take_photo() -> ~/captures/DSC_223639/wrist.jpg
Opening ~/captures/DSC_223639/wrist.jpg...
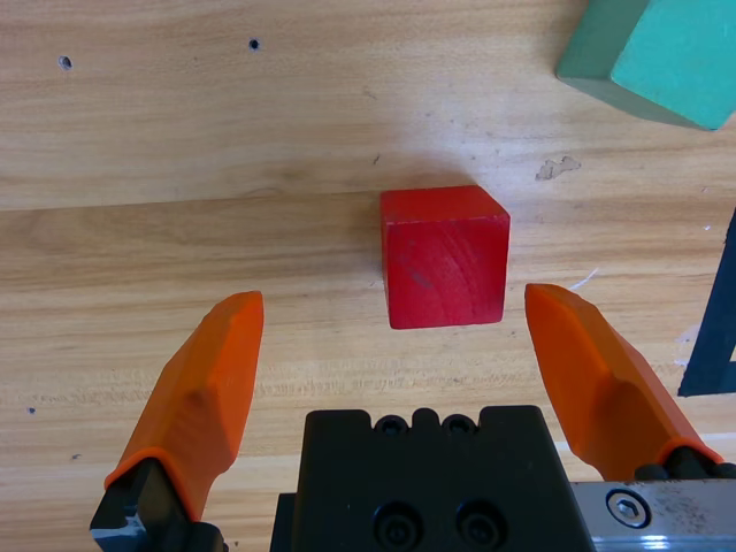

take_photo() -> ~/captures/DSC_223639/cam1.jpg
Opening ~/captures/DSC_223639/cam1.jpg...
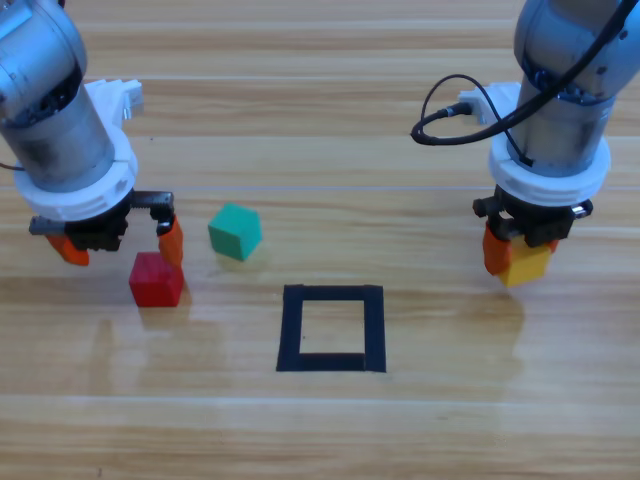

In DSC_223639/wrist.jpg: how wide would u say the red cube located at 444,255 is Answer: 4.1 centimetres
